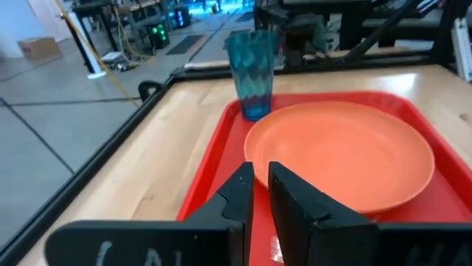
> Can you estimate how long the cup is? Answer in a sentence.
At its longest, the cup measures roughly 17.2 cm.
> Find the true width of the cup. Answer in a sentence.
The real width of the cup is roughly 7.6 cm.
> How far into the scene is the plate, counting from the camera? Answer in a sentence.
The range from the camera to the plate is 37.6 cm.
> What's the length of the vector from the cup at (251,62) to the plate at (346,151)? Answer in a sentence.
The real-world distance between the cup and the plate is approximately 21.8 cm.
